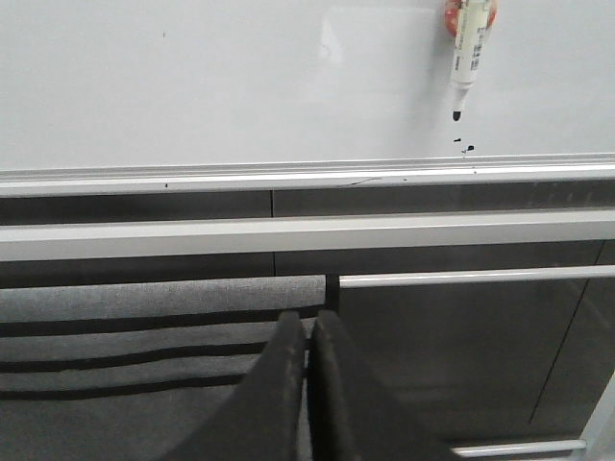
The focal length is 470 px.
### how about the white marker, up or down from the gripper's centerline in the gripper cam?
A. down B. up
B

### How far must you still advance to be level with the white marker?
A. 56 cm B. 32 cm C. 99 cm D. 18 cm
D

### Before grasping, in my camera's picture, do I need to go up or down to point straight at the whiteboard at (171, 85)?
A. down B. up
B

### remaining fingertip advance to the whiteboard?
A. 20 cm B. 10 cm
A

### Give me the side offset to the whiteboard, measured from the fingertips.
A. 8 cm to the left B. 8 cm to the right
A

